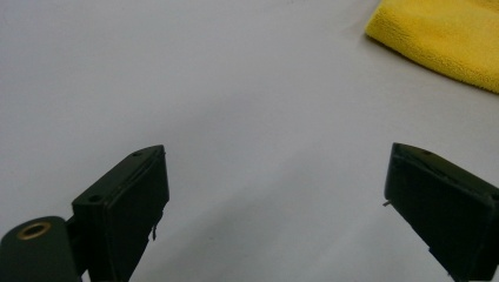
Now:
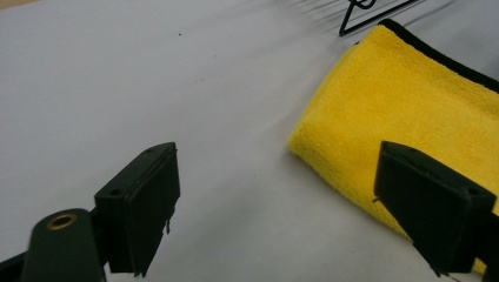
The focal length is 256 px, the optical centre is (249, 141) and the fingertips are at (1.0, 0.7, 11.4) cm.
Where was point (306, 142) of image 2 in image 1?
[383, 23]
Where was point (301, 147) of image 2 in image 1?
[379, 28]
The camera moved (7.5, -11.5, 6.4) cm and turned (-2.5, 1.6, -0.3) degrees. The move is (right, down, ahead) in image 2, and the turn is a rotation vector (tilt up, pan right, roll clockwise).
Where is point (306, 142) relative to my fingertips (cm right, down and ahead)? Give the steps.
Match in image 1: (383, 23)
Lens distortion: small
With the camera's turn undone = (383, 23) rotated by (2.5, -1.6, 0.3) degrees = (377, 12)
Parallax in y = 12 - 142 = -130 px
Pixels from centre = 12 - 141 = -129 px
Depth = (focal length * move down - pixels from centre * move ahead) / parallax = (256 * (-11.5) - (-129) * 6.4) / (-130) = (-2944 - (-825.6)) / (-130) = -2118.4 / (-130) = 16.3 cm
Right of the camera = (x - centre x) * depth / focal length = (306 - 249) * 16.3 / 256 = 3.6 cm
Down from the camera = (y - centre y) * depth / focal length = (142 - 141) * 16.3 / 256 = 0.1 cm
From the fingertips = (right, down, depth) - fingertips = (3.6, 0.1, 16.3) - (1.0, 0.7, 11.4) = (2.6, -0.6, 4.9) cm
Between the fingers? no
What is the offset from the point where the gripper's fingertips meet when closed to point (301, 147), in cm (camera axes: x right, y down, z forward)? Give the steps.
Match in image 1: (379, 28)
Lens distortion: small
With the camera's turn undone = (379, 28) rotated by (2.5, -1.6, 0.3) degrees = (373, 17)
Parallax in y = 17 - 147 = -130 px
Pixels from centre = 17 - 141 = -124 px
Depth = (focal length * move down - pixels from centre * move ahead) / parallax = (256 * (-11.5) - (-124) * 6.4) / (-130) = (-2944 - (-793.6)) / (-130) = -2150.4 / (-130) = 16.5 cm
Right of the camera = (x - centre x) * depth / focal length = (301 - 249) * 16.5 / 256 = 3.4 cm
Down from the camera = (y - centre y) * depth / focal length = (147 - 141) * 16.5 / 256 = 0.4 cm
From the fingertips = (right, down, depth) - fingertips = (3.4, 0.4, 16.5) - (1.0, 0.7, 11.4) = (2.4, -0.3, 5.1) cm
Between the fingers? no
